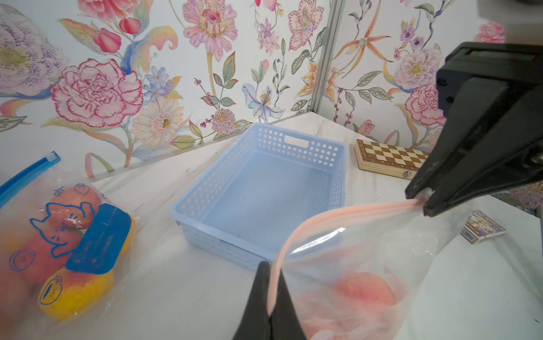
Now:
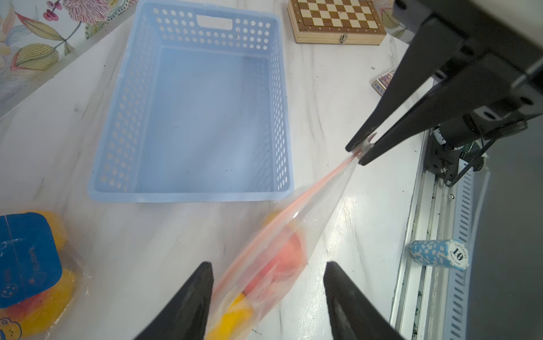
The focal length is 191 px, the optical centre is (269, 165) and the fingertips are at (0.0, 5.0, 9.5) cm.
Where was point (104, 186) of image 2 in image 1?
[182, 210]
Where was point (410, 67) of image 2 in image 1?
[454, 114]
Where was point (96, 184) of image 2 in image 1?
[178, 206]
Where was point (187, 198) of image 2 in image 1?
[236, 241]
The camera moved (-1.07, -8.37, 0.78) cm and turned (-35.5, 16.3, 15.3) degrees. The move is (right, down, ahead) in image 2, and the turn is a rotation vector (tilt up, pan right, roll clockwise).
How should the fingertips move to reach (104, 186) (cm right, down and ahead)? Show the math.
Same point in image 1: (182, 210)
Lens distortion: small
With the camera's turn undone = (182, 210) rotated by (35.5, -16.3, -15.3) degrees = (104, 120)
Shift in y = 120 - 186 = -66 px
Pixels from centre = 120 - 165 = -45 px
Depth = (focal length × move down - pixels from centre × move ahead) / shift = (191 × (-8.37) - (-45) × 0.78) / (-66) = (-1598.67 - (-35.1)) / (-66) = -1563.57 / (-66) = 23.7 cm
Right of the camera ≈ -20.5 cm
Down from the camera ≈ 2.4 cm
Offset = (right, down, depth) - fingertips = (-20.5, 2.4, 23.7) - (0.0, 5.0, 9.5) = (-20.5, -2.6, 14.2) cm
Between the fingers? no
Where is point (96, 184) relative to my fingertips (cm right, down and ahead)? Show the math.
Same point in image 1: (178, 206)
Lens distortion: small
With the camera's turn undone = (178, 206) rotated by (35.5, -16.3, -15.3) degrees = (95, 117)
Shift in y = 117 - 184 = -67 px
Pixels from centre = 117 - 165 = -48 px
Depth = (focal length × move down - pixels from centre × move ahead) / shift = (191 × (-8.37) - (-48) × 0.78) / (-67) = (-1598.67 - (-37.44)) / (-67) = -1561.23 / (-67) = 23.3 cm
Right of the camera ≈ -21.2 cm
Down from the camera ≈ 2.1 cm
Offset = (right, down, depth) - fingertips = (-21.2, 2.1, 23.3) - (0.0, 5.0, 9.5) = (-21.2, -2.9, 13.8) cm
Between the fingers? no
